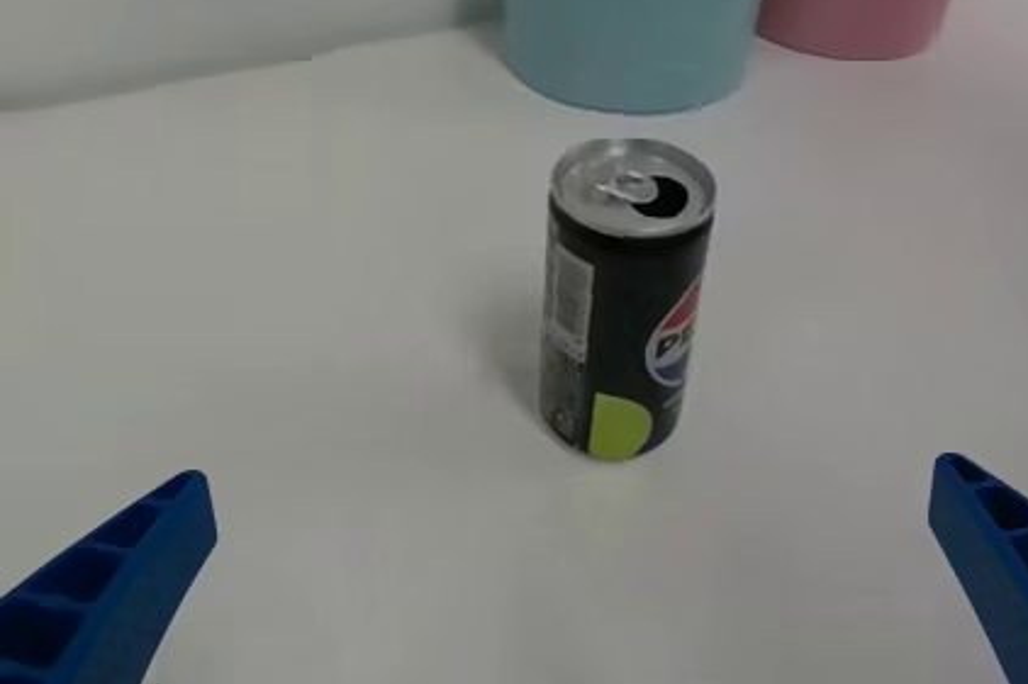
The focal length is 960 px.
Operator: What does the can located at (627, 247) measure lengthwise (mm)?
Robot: 113 millimeters
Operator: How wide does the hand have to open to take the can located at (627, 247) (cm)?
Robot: 4.9 centimeters
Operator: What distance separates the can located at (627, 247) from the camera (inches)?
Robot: 11.2 inches
